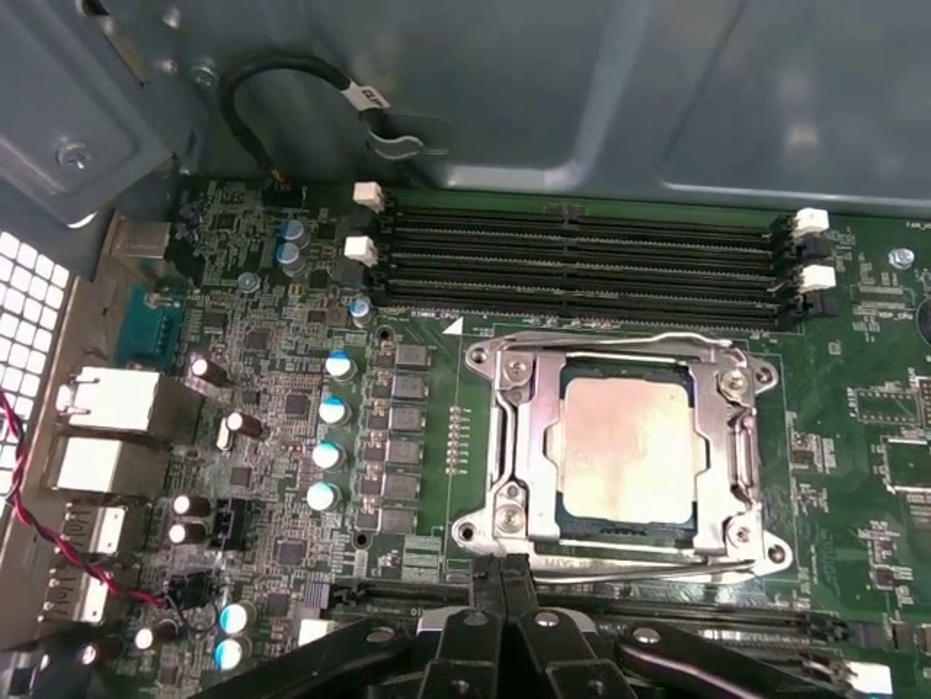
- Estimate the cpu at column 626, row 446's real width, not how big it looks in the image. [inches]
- Around 1.9 in.
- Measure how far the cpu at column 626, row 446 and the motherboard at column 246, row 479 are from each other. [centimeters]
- Around 11.8 cm.
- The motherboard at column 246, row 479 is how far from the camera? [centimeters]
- Around 18.1 cm.
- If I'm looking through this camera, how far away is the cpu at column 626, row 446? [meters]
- Around 0.175 m.
